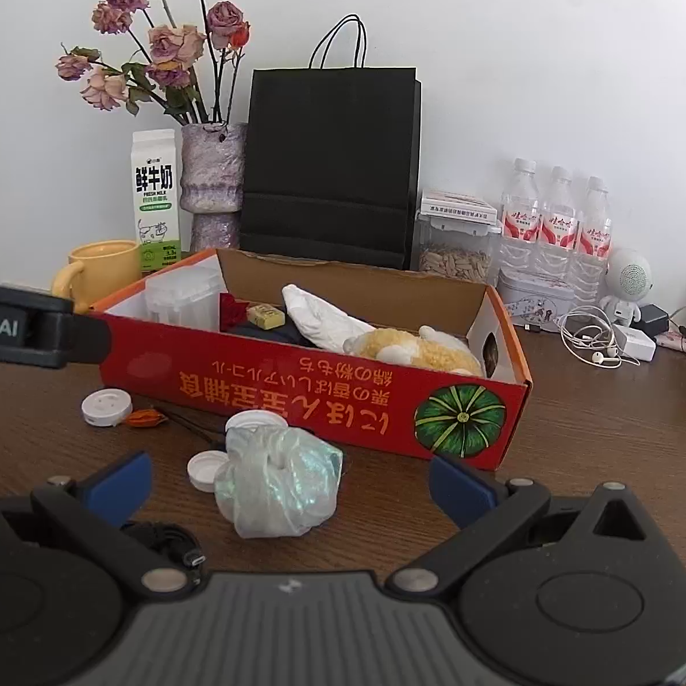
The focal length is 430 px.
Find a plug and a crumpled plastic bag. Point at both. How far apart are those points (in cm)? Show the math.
Plug: at (177, 543), depth ≈ 19.1 cm
Crumpled plastic bag: at (277, 482), depth ≈ 19.5 cm
Difference across the image ≈ 6.0 cm
Depth difference = 19.5 - 19.1 = 0.4 cm
Straight-line distance = sqrt(difference across the image^2 + depth difference^2) = sqrt(6.0^2 + 0.4^2) = 6.0 cm
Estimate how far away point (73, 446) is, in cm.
27.2
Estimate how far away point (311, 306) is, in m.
0.377
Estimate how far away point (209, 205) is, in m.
0.639
